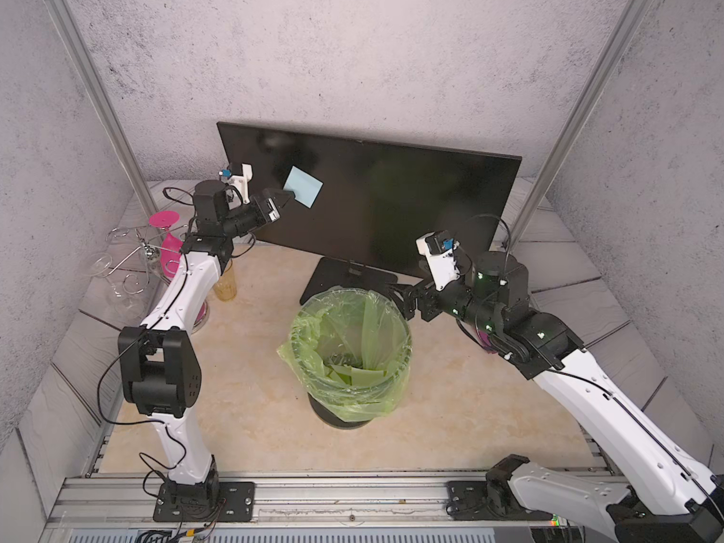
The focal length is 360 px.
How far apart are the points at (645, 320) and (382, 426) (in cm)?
60.4
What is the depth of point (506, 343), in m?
0.482
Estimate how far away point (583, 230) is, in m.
0.930
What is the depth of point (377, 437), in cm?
83.3
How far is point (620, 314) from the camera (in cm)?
81.5
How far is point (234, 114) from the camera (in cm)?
93.2
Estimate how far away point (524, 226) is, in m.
1.173
